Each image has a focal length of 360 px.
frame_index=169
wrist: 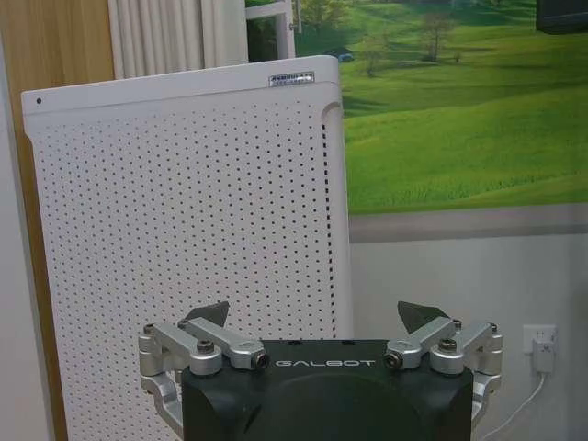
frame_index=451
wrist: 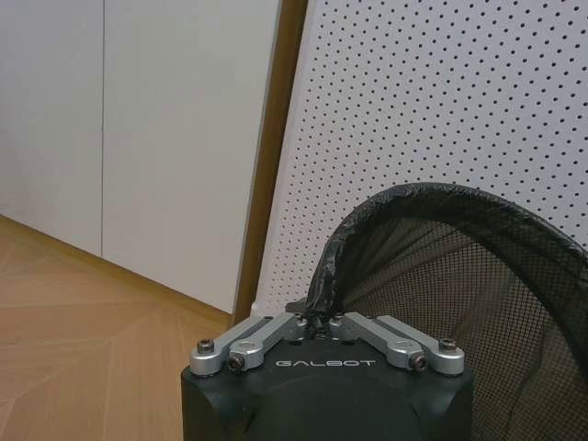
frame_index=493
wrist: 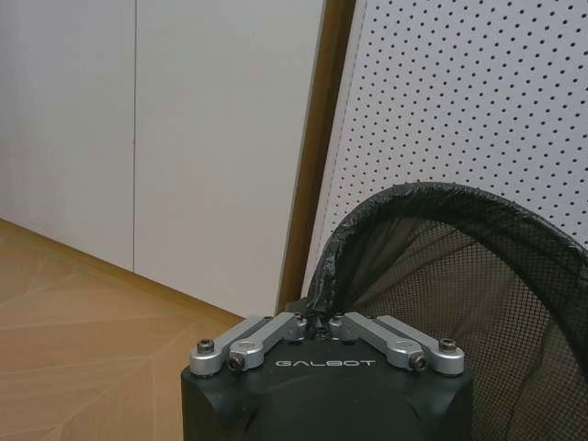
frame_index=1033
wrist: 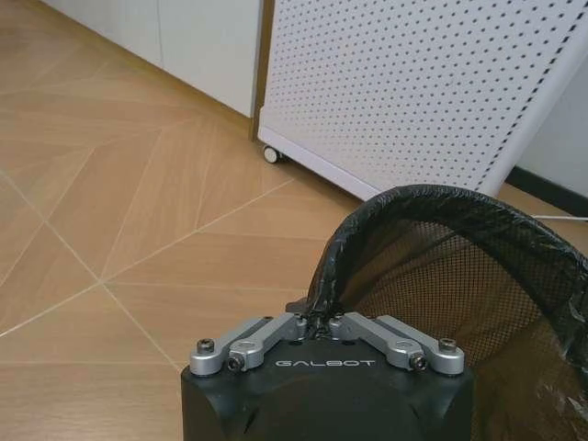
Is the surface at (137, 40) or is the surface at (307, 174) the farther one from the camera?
Looks like the surface at (137, 40).
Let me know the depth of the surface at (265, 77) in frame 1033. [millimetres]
886 mm, roughly.
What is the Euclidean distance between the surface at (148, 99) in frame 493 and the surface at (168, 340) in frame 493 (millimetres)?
It comes to 518 mm.
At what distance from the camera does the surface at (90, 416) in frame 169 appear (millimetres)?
The depth is 680 mm.
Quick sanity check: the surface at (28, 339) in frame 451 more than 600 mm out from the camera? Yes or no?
Yes.
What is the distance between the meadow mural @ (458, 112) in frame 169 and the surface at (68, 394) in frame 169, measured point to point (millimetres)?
The distance is about 1134 mm.
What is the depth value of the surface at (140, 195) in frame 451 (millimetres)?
It's 826 mm away.
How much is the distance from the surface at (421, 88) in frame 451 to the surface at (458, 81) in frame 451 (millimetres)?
It comes to 51 mm.
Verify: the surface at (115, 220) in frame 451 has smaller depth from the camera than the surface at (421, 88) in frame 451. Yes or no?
No.
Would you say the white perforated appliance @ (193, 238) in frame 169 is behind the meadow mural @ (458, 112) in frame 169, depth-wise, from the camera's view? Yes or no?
No.
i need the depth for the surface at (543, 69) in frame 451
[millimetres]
The camera is 462 mm from the surface at (543, 69) in frame 451.
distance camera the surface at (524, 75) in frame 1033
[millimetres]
It's about 524 mm away.
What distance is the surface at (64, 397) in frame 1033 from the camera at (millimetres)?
Roughly 478 mm.
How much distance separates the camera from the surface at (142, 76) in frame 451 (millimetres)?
About 742 mm from the camera.
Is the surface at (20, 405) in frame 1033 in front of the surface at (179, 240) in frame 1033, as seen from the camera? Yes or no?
Yes.
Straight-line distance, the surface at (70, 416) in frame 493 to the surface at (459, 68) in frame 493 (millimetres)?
Straight line: 808 mm.
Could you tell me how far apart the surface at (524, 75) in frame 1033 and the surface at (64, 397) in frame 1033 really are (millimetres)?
784 mm
